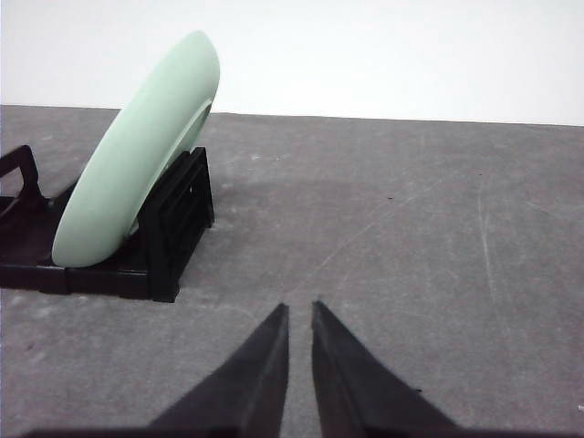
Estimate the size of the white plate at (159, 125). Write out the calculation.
True size ≈ 17.5 cm
Opposite edges: (59, 265), (213, 49)
Apparent size = √((213 − 59)² + (265 − 49)²) = 265 px
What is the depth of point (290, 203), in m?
0.447
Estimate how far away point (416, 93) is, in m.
0.682
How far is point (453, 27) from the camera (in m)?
0.630
